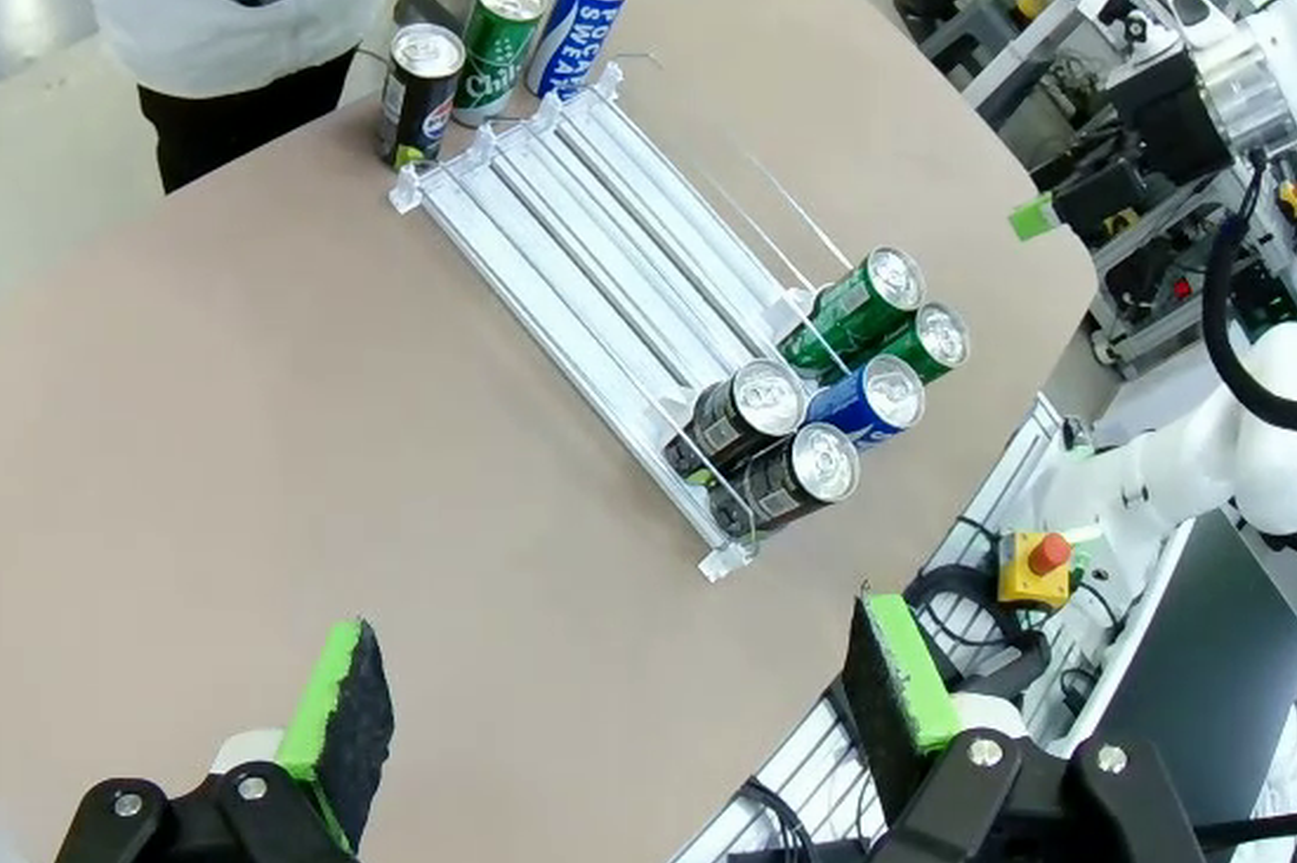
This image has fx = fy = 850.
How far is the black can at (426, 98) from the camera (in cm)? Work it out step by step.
Physical span ≈ 4.8 cm
Edges: (385, 91), (450, 103)
Span in pixels = √((450 − 385)² + (103 − 91)²) = 66 px
Depth = focal length × physical span ÷ span in pixels = 850 × 4.8 ÷ 66 = 61.8 cm
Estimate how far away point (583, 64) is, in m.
0.691
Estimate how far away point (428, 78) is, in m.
0.563
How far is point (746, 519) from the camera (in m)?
0.583
